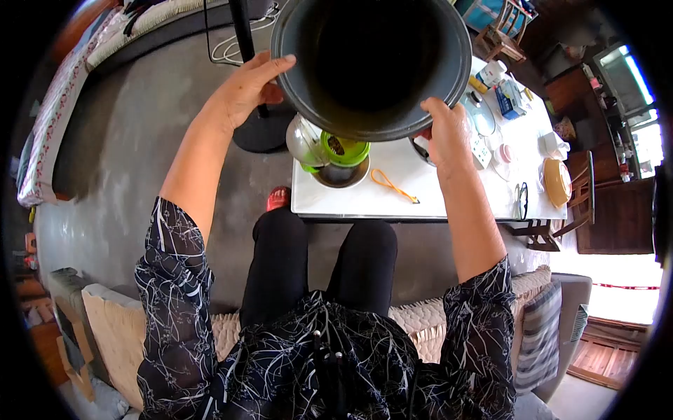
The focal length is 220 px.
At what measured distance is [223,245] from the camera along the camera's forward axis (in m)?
0.873

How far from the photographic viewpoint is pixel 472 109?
55.0 cm

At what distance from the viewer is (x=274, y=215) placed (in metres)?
0.464

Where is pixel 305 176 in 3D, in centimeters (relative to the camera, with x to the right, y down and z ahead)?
(-7.4, -8.4, 47.0)

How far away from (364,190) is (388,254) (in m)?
0.156

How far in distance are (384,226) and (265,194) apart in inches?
23.49

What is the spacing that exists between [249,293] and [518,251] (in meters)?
1.601

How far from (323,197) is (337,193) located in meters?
0.033

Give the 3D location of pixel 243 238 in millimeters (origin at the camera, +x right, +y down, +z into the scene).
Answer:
(-421, 107, 883)

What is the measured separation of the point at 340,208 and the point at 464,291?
12.09 inches

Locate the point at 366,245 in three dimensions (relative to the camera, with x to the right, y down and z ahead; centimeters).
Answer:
(6.0, 6.8, 46.0)

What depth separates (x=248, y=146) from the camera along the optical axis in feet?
2.898

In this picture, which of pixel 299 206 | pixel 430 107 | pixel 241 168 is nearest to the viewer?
pixel 430 107

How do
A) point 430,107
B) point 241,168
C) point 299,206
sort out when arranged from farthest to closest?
point 241,168, point 299,206, point 430,107

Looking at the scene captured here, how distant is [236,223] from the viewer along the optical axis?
0.876m

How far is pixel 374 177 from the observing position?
489 mm

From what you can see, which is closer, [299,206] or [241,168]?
[299,206]

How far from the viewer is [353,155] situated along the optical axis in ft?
1.055

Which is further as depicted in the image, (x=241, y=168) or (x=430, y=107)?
(x=241, y=168)

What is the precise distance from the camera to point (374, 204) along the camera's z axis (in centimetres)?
48.6

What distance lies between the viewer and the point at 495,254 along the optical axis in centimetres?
22.8

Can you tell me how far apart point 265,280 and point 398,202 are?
0.351 m
